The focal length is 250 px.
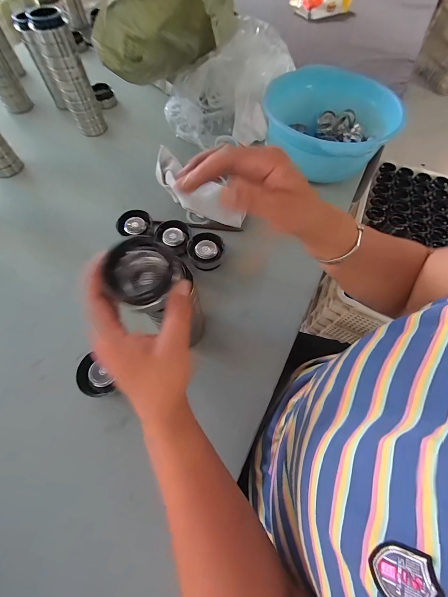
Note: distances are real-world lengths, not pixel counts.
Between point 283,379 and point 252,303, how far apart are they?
5.62 inches

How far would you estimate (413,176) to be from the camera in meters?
1.00

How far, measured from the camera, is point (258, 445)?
1.212 ft

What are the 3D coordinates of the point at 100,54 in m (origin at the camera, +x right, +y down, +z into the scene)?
(-0.284, -0.559, 0.571)

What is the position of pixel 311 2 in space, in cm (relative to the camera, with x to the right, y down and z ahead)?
(33.4, -112.8, 95.0)

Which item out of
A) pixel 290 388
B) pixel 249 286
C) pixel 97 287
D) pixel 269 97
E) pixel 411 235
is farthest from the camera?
pixel 411 235

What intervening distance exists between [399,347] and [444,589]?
160 mm

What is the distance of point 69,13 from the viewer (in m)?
0.89

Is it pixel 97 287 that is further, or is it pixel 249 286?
pixel 249 286

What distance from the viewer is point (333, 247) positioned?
288 mm

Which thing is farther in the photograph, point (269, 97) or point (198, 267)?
point (269, 97)

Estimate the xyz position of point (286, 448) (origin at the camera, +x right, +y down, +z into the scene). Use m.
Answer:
(0.072, 0.174, 0.289)

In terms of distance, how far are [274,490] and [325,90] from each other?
31.46 inches

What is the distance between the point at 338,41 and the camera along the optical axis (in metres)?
0.99

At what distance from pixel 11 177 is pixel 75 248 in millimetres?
250

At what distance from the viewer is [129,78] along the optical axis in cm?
60.6

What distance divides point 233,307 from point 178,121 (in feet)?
1.77

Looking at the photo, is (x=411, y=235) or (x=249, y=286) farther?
(x=411, y=235)

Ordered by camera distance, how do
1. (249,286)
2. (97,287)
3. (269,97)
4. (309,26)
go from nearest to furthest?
(97,287), (249,286), (269,97), (309,26)

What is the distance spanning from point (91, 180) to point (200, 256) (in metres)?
0.42

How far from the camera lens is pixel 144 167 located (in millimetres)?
649

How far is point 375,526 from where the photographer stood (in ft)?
0.53

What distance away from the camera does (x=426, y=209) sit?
0.93 metres
